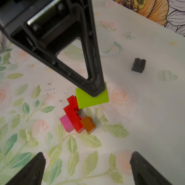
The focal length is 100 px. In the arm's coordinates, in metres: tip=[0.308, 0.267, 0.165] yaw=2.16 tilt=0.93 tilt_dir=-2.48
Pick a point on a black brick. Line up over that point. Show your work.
Black brick: at (139, 65)
Spot straight below the gripper: (94, 153)
Error right in the image ≈ 0.135 m
Error up in the image ≈ 0.215 m
Image right, in the arm's axes = (cos(yaw), sin(yaw)) = (cos(2.16), sin(2.16)) = (-0.556, 0.831)
Image up, in the arm's axes = (-sin(yaw), cos(yaw)) = (-0.831, -0.556)
Move = error right * image right + error up * image up = 0.135 * (-0.556, 0.831) + 0.215 * (-0.831, -0.556) = (-0.254, -0.007) m
Target = tip + move = (0.308, 0.267) + (-0.254, -0.007) = (0.054, 0.260) m
Distance to move = sqrt((-0.254)^2 + (-0.007)^2) = 0.254 m
Lined up to begin with (within 0.02 m)? 0.254 >= 0.02, so no
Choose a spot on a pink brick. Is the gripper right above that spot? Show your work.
Pink brick: at (65, 122)
Spot straight below the gripper: (94, 153)
Error right in the image ≈ -0.064 m
Error up in the image ≈ 0.059 m
Image right, in the arm's axes = (cos(yaw), sin(yaw)) = (cos(2.16), sin(2.16)) = (-0.556, 0.831)
Image up, in the arm's axes = (-sin(yaw), cos(yaw)) = (-0.831, -0.556)
Move = error right * image right + error up * image up = -0.064 * (-0.556, 0.831) + 0.059 * (-0.831, -0.556) = (-0.013, -0.086) m
Target = tip + move = (0.308, 0.267) + (-0.013, -0.086) = (0.295, 0.181) m
Distance to move = sqrt((-0.013)^2 + (-0.086)^2) = 0.087 m
Lined up (within 0.02 m)? 0.087 >= 0.02, so no
